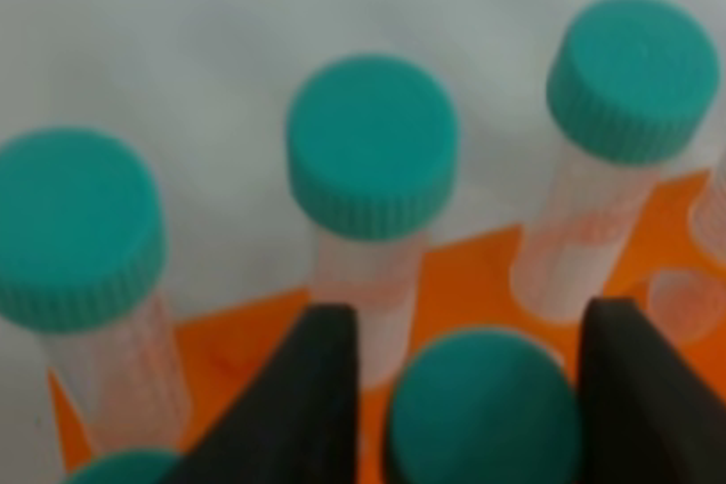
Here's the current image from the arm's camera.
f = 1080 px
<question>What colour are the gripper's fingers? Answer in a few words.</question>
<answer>Black</answer>
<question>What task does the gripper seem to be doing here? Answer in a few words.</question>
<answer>Handling capped tubes in a rack</answer>
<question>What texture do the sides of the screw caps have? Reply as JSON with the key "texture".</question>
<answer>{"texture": "vertical ridges"}</answer>
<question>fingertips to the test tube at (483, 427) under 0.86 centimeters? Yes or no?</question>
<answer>no</answer>
